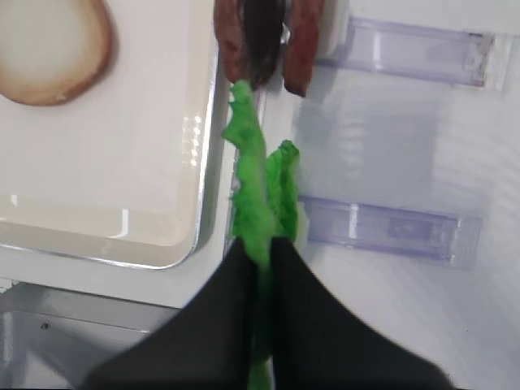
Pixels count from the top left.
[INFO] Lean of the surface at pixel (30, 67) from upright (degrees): 88 deg
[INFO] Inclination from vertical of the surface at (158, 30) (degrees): 88 deg
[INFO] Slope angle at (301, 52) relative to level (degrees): 29 deg
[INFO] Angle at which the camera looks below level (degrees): 79 deg
